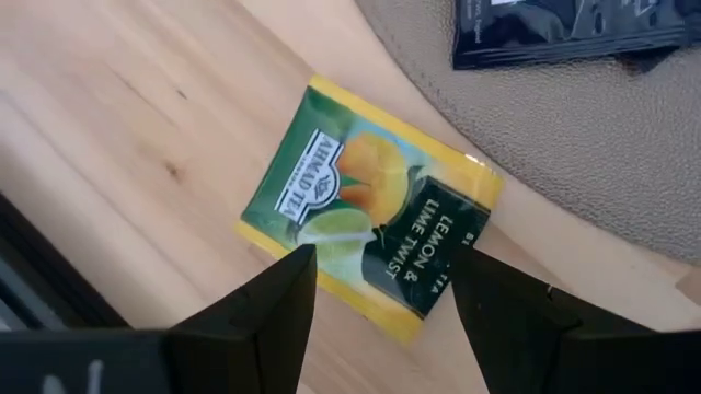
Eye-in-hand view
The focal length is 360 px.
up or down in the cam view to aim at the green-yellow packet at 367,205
Up

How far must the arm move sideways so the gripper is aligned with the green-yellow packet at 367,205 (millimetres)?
5 mm to the left

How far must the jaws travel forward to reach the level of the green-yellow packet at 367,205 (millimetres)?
About 18 mm

